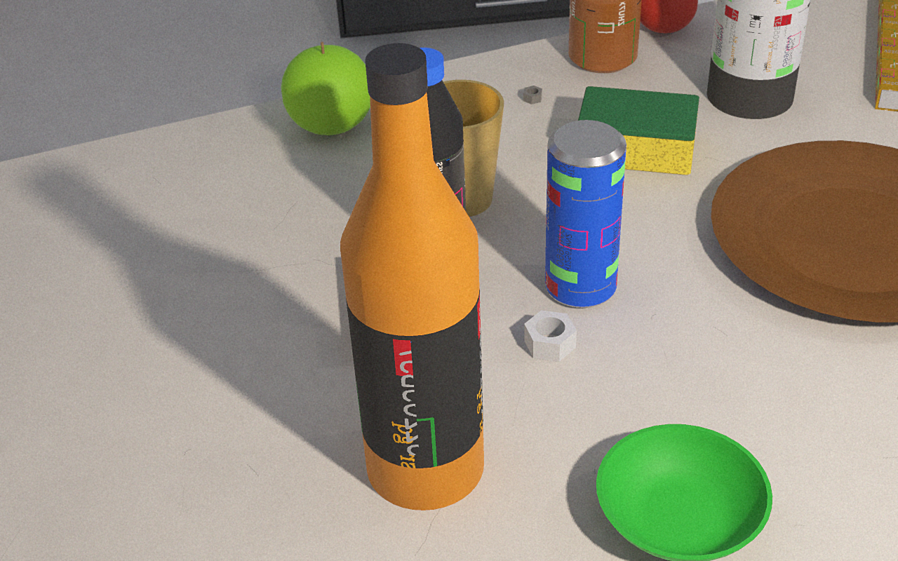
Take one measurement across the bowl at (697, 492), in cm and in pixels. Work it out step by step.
True span ≈ 10.4 cm
Opposite edges: (597, 492), (772, 492)
Span in pixels = 772 − 597 = 175 px
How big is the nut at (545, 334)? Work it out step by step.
True span ≈ 3.6 cm
Opposite edges: (524, 332), (575, 339)
Span in pixels = √((575 − 524)² + (339 − 332)²) = 51 px
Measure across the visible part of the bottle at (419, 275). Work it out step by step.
True span ≈ 7.4 cm
Opposite edges: (344, 278), (478, 274)
Span in pixels = √((478 − 344)² + (278 − 274)²) = 134 px
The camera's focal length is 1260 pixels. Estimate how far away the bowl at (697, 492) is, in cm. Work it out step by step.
Distance from the camera = focal length × true span / span in pixels = 1260 × 10.4 / 175 = 74.9 cm
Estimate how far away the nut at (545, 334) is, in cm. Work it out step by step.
Distance from the camera = focal length × true span / span in pixels = 1260 × 3.6 / 51 = 88.9 cm
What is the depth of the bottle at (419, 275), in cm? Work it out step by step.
Distance from the camera = focal length × true span / span in pixels = 1260 × 7.4 / 134 = 69.6 cm
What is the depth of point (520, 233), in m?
0.991
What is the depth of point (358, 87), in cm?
106.4
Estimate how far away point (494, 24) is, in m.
3.069
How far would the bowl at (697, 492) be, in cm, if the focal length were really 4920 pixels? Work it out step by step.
Distance from the camera = focal length × true span / span in pixels = 4920 × 10.4 / 175 = 292.4 cm
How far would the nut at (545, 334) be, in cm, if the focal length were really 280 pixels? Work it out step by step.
Distance from the camera = focal length × true span / span in pixels = 280 × 3.6 / 51 = 19.8 cm
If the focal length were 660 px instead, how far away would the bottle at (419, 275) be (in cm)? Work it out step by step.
Distance from the camera = focal length × true span / span in pixels = 660 × 7.4 / 134 = 36.4 cm
